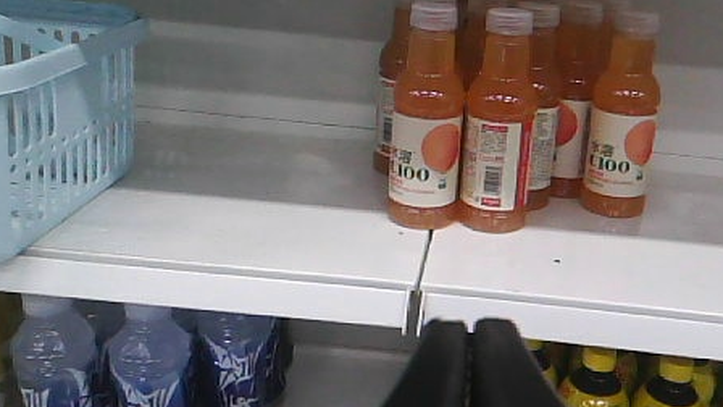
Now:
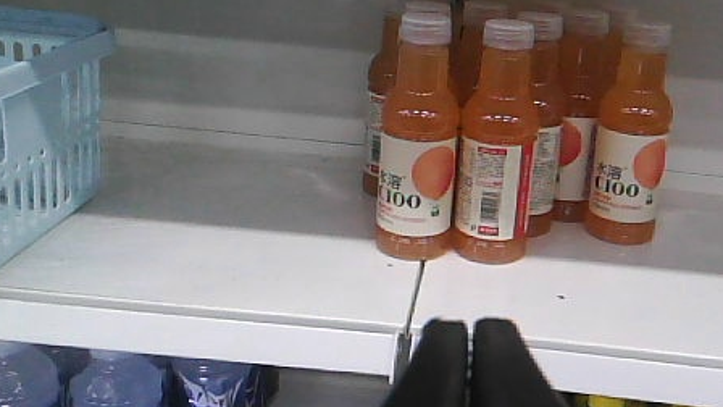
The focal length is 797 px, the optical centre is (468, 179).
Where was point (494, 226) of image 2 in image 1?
[496, 198]
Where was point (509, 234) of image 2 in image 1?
[510, 206]
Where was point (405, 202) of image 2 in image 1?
[415, 175]
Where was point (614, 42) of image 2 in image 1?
[607, 30]
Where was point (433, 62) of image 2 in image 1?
[440, 46]
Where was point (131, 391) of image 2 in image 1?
[162, 350]
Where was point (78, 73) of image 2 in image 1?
[116, 57]
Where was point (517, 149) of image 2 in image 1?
[517, 126]
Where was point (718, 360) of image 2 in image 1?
[699, 315]
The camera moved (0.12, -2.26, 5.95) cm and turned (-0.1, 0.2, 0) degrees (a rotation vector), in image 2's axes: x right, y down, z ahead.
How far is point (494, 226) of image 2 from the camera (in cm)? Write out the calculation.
Match in image 1: (496, 198)
Lens distortion: small
Without the rotation = (496, 198) rotated by (0.1, -0.2, 0) degrees = (493, 197)
Shift in y = 197 - 226 = -29 px
Pixels from centre = 197 - 179 = 18 px
Depth = (focal length * move down - pixels from centre * move ahead) / shift = (797 * (-2.26) - 18 * 5.95) / (-29) = (-1801.22 - 107.1) / (-29) = -1908.32 / (-29) = 65.8 cm
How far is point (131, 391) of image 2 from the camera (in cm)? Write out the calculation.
Match in image 1: (162, 350)
Lens distortion: small
Without the rotation = (162, 350) rotated by (0.1, -0.2, 0) degrees = (159, 349)
Shift in y = 349 - 391 = -42 px
Pixels from centre = 349 - 179 = 170 px
Depth = (focal length * move down - pixels from centre * move ahead) / shift = (797 * (-2.26) - 170 * 5.95) / (-42) = (-1801.22 - 1011.5) / (-42) = -2812.72 / (-42) = 67.0 cm
